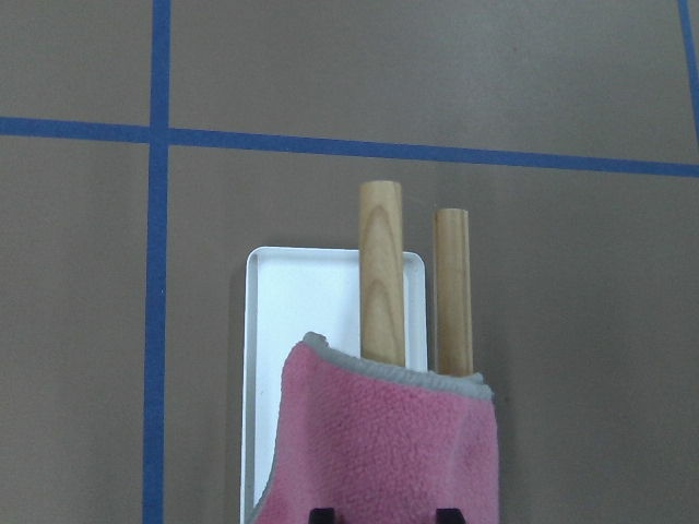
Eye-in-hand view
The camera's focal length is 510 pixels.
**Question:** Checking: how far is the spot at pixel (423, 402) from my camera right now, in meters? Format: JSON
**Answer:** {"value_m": 0.152}

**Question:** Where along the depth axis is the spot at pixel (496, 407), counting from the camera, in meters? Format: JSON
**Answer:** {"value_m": 0.316}

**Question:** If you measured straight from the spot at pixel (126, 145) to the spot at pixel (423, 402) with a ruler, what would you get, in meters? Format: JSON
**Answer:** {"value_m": 0.224}

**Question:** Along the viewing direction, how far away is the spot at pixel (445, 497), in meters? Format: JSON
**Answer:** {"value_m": 0.151}

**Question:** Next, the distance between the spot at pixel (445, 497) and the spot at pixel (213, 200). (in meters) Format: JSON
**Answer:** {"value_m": 0.205}

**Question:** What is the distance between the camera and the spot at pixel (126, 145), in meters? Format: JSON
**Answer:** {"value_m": 0.283}

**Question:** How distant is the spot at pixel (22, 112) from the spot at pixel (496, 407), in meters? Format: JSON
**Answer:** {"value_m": 0.320}

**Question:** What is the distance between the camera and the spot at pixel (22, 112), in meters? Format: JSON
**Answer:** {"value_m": 0.272}

